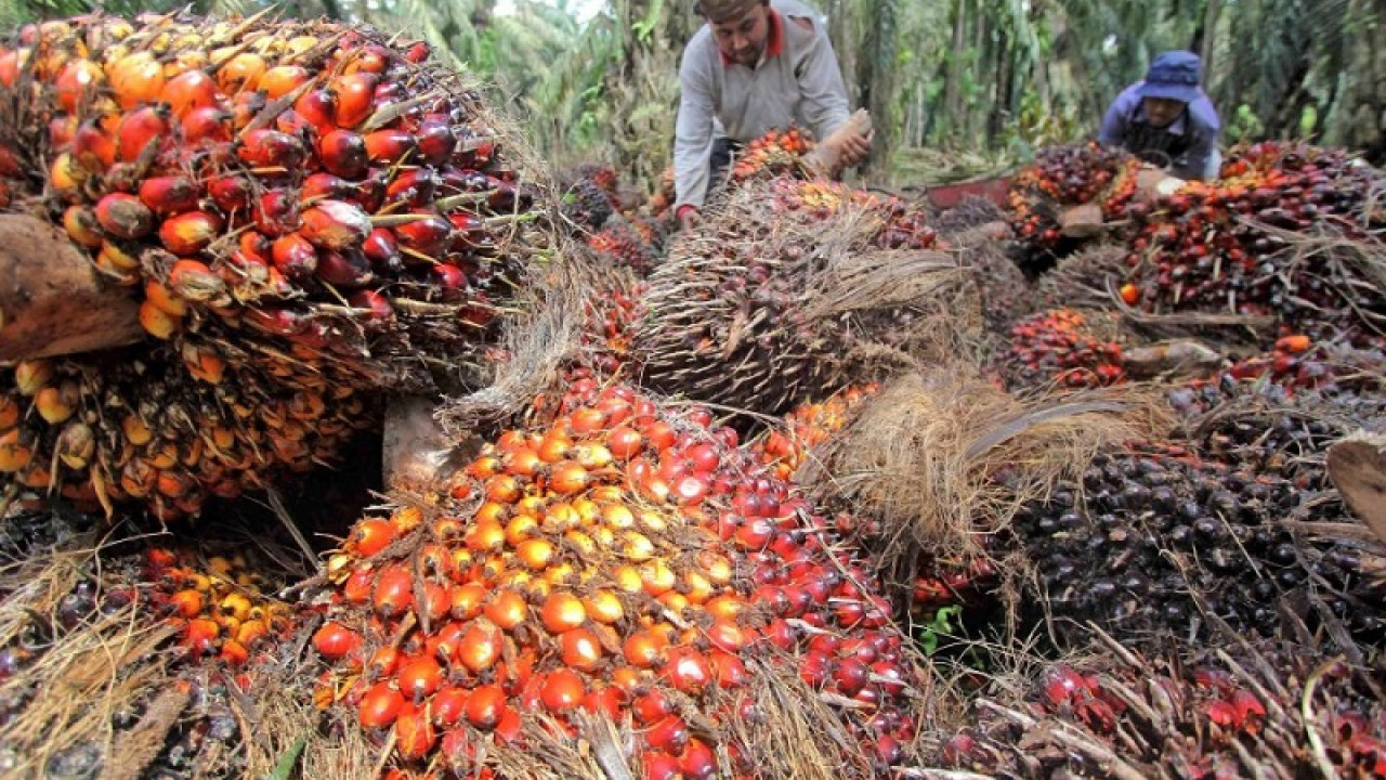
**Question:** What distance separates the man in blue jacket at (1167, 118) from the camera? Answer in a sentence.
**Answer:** The camera is 348.1 cm from the man in blue jacket at (1167, 118).

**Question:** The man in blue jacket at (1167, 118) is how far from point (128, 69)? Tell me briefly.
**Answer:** Straight line: 336.6 cm.

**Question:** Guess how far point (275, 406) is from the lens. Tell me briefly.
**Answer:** Roughly 105.3 cm from the viewpoint.

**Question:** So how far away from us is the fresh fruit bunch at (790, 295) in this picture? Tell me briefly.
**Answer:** 152.7 cm from the camera.

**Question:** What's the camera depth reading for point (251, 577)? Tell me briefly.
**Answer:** About 114.9 cm from the camera.

